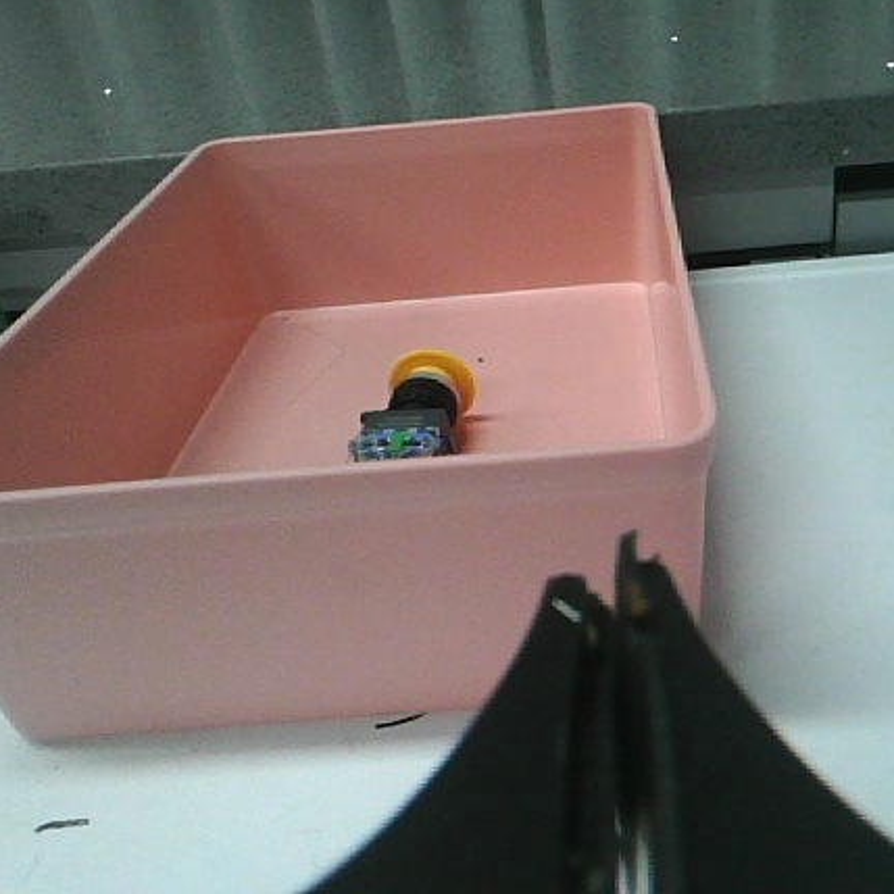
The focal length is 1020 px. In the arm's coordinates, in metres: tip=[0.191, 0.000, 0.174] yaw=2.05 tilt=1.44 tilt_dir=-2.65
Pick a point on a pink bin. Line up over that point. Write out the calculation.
Pink bin: at (330, 584)
Where the gripper would land: below the image
Error right in the image ≈ -0.089 m
Error up in the image ≈ 0.140 m
Image right, in the arm's axes = (cos(yaw), sin(yaw)) = (cos(2.05), sin(2.05)) = (-0.461, 0.887)
Image up, in the arm's axes = (-sin(yaw), cos(yaw)) = (-0.887, -0.461)
Move = error right × image right + error up × image up = -0.089 × (-0.461, 0.887) + 0.140 × (-0.887, -0.461) = (-0.083, -0.143) m
New position = tip + move = (0.191, 0.000) + (-0.083, -0.143) = (0.108, -0.143) m
Length of the move = √((-0.083)² + (-0.143)²) = 0.165 m
Lined up before the move (within 0.02 m)? 0.165 ≥ 0.02, so no
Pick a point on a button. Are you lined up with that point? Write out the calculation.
Button: at (415, 413)
Where the gripper would land: below the image
Error right in the image ≈ -0.089 m
Error up in the image ≈ 0.268 m
Image right, in the arm's axes = (cos(yaw), sin(yaw)) = (cos(2.05), sin(2.05)) = (-0.461, 0.887)
Image up, in the arm's axes = (-sin(yaw), cos(yaw)) = (-0.887, -0.461)
Move = error right × image right + error up × image up = -0.089 × (-0.461, 0.887) + 0.268 × (-0.887, -0.461) = (-0.197, -0.202) m
New position = tip + move = (0.191, 0.000) + (-0.197, -0.202) = (-0.006, -0.202) m
Length of the move = √((-0.197)² + (-0.202)²) = 0.282 m
Lined up (within 0.02 m)? 0.282 ≥ 0.02, so no
